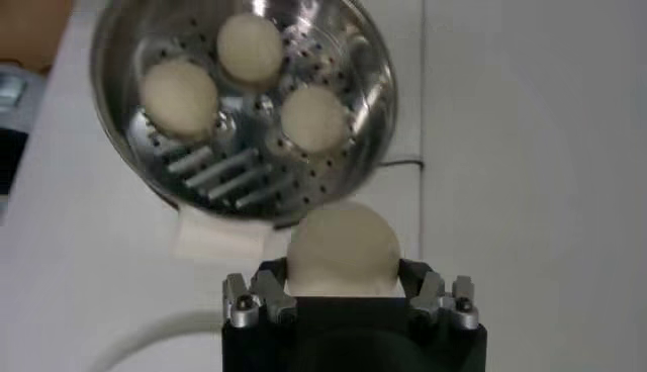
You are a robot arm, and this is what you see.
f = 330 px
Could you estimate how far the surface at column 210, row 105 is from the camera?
346 millimetres

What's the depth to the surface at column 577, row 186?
331 millimetres

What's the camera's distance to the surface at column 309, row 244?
225 millimetres

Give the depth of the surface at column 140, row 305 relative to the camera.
441 millimetres

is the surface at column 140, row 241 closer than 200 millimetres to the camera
no

